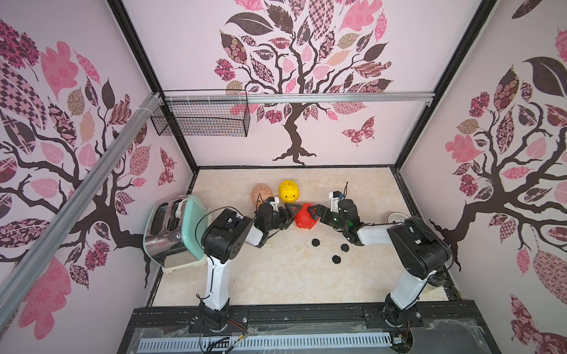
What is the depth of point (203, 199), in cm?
109.2
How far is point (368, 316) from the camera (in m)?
0.751
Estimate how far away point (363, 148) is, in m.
1.199
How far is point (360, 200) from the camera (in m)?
1.098
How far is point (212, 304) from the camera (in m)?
0.630
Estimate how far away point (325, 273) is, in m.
0.861
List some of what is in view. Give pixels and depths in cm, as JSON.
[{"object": "black base rail", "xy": [346, 319], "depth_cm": 76.4}]
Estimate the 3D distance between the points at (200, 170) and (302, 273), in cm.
80.0
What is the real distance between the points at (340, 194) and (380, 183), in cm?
40.7
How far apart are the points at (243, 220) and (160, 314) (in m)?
0.529
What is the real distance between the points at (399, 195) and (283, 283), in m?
0.738
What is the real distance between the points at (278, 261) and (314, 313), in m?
0.234
